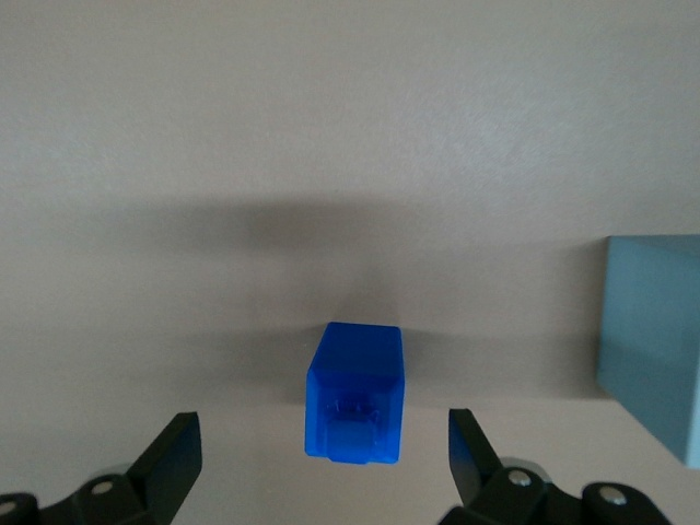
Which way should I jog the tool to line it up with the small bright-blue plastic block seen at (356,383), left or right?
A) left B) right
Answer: B
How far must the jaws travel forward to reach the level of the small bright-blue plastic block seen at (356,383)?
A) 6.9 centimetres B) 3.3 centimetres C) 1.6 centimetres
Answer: B
